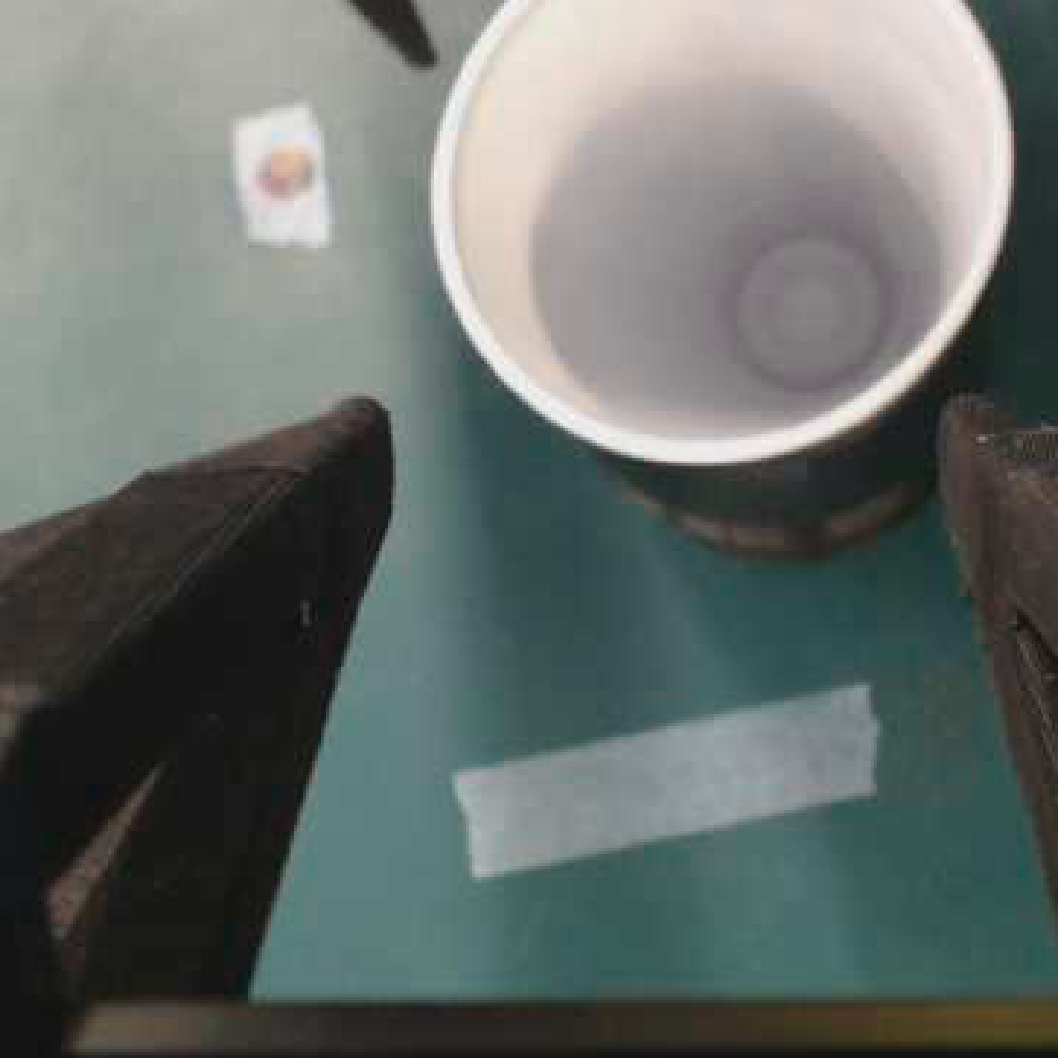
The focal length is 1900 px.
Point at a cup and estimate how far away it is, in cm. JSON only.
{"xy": [735, 190], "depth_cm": 31.5}
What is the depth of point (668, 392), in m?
0.295
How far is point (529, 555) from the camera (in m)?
0.334
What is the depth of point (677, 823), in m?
0.314
